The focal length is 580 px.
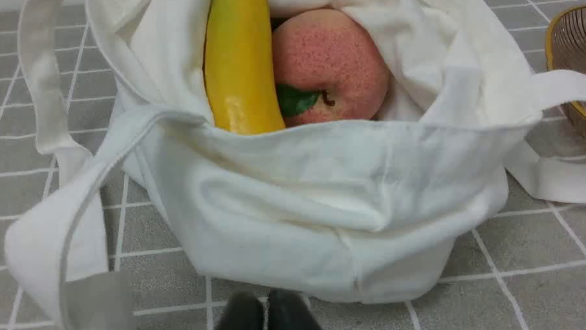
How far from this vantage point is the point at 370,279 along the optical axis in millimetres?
240

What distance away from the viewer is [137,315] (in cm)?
28.0

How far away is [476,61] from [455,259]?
107 millimetres

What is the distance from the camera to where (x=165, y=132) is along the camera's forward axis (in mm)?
211

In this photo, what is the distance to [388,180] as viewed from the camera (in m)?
0.222

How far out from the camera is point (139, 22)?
280mm

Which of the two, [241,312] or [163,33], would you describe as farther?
[163,33]

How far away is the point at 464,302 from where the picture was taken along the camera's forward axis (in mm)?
293

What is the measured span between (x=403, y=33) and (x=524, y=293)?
14.2 cm

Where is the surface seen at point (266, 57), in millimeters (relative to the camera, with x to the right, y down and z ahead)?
(-12, -48, 264)

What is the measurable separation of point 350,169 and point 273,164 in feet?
0.095

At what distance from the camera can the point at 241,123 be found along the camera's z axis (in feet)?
0.787

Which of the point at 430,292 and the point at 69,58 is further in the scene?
the point at 69,58

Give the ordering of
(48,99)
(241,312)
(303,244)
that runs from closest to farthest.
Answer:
(241,312) → (303,244) → (48,99)

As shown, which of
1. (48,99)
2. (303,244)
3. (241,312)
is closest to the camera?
(241,312)

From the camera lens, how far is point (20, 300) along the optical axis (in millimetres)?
284

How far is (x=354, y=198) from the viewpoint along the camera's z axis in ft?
0.741

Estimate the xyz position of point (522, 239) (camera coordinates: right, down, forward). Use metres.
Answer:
(0.124, 0.041, 0.326)

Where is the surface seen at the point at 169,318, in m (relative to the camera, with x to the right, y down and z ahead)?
(-0.061, 0.075, 0.280)

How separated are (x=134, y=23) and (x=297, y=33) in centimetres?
7.9

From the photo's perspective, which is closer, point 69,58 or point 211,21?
point 211,21

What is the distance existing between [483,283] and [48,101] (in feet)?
0.872

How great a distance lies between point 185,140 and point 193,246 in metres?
0.046
